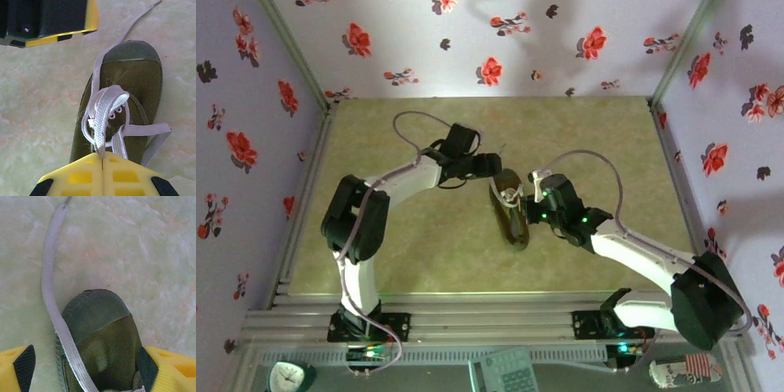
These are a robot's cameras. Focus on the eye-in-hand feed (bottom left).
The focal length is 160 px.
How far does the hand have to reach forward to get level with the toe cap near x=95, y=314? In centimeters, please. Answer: around 6 cm
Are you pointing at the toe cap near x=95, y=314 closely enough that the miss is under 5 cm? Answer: yep
